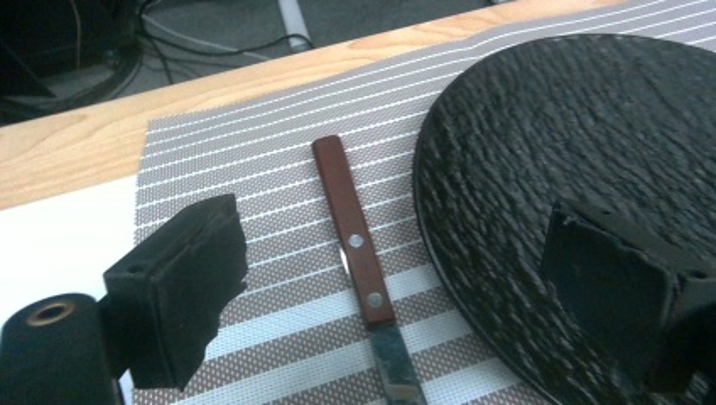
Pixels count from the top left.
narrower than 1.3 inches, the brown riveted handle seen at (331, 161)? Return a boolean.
true

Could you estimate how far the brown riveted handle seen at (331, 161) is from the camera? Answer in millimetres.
about 184 millimetres

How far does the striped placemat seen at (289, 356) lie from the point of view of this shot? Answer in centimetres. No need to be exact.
about 15 centimetres

